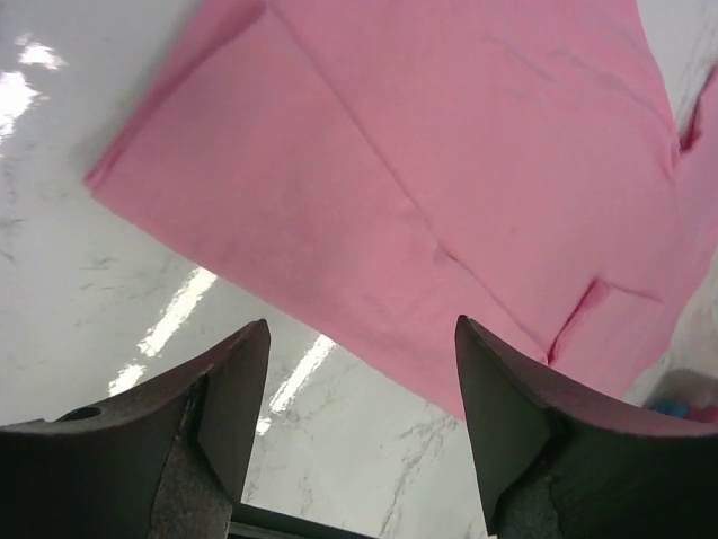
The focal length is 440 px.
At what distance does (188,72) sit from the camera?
0.21 m

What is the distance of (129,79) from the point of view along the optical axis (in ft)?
0.65

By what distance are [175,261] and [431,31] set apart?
20.0cm

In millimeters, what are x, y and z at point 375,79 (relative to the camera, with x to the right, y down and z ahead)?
(10, -111, 257)

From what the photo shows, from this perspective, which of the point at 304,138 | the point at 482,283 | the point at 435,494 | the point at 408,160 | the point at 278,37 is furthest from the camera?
the point at 435,494

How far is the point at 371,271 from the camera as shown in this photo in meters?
0.30

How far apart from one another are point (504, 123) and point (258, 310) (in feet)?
0.71

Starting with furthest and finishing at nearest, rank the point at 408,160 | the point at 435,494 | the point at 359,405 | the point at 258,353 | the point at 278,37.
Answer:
the point at 435,494
the point at 359,405
the point at 408,160
the point at 278,37
the point at 258,353

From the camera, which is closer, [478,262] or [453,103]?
[453,103]

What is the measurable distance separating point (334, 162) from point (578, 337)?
1.155ft

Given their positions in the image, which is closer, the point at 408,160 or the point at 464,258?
the point at 408,160

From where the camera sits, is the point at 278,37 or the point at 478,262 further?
the point at 478,262

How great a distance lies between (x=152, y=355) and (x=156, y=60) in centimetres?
15.1

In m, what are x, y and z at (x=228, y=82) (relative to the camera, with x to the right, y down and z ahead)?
(-0.065, -0.092, 0.219)

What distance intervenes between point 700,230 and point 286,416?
545 mm

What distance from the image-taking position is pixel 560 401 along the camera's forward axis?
0.08 m

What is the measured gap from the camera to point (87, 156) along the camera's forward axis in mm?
200

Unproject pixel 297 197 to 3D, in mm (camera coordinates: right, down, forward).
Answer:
(-36, -41, 257)

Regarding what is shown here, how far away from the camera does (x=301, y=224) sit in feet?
0.87

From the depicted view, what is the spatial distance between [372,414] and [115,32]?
0.961 feet

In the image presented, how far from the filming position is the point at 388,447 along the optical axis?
0.37 metres

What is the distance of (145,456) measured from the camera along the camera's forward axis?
0.07 m

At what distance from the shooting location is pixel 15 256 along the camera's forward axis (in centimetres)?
19.9
